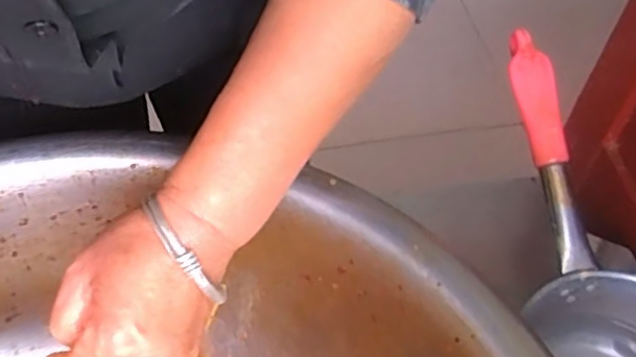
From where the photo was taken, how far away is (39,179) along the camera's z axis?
0.437 meters

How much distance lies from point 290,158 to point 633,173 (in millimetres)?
329

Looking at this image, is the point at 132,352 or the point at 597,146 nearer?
the point at 132,352

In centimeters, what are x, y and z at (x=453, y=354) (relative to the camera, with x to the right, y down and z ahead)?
(7.9, 10.1, 38.9)

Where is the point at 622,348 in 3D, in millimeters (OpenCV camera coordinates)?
(239, 132, 521)

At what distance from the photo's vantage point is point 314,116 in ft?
1.222

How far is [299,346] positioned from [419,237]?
147 mm

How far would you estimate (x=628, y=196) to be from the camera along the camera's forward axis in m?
0.557

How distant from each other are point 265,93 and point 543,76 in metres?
0.247

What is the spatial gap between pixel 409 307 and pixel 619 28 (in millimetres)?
308

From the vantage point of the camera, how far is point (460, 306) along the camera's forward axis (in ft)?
1.241

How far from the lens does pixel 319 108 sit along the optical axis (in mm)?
372

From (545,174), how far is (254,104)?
0.253 meters

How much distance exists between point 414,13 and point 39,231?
29.1 cm

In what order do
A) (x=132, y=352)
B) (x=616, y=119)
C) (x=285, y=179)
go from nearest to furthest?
(x=132, y=352), (x=285, y=179), (x=616, y=119)

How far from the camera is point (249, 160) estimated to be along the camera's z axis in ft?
1.189

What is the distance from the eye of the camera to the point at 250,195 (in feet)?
1.207

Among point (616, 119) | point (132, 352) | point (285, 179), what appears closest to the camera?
point (132, 352)

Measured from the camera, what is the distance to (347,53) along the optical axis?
1.183 ft

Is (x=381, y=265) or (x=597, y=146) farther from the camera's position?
(x=597, y=146)

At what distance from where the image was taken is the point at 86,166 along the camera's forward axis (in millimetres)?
438

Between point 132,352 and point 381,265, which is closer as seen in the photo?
point 132,352

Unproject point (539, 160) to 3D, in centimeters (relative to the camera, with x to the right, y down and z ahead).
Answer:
(16.8, -1.4, 50.2)
